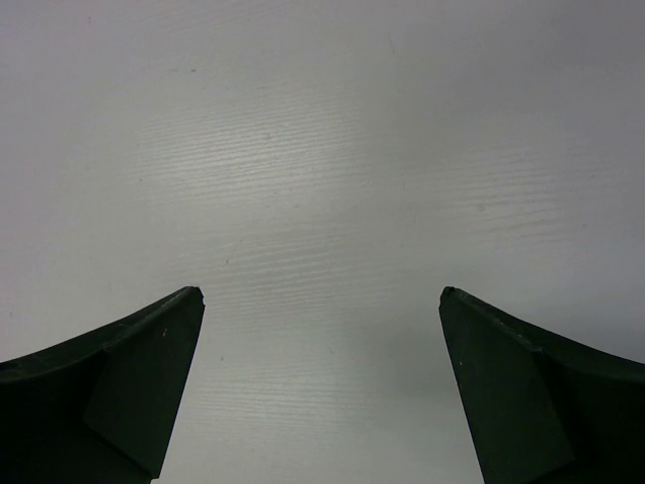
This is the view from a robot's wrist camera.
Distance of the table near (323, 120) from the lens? 0.253 metres.
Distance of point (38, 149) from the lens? 0.310 metres.
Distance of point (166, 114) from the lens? 0.280 metres.
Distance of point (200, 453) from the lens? 0.286 metres.
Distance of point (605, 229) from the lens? 0.216 metres.
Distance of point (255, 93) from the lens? 0.263 metres.
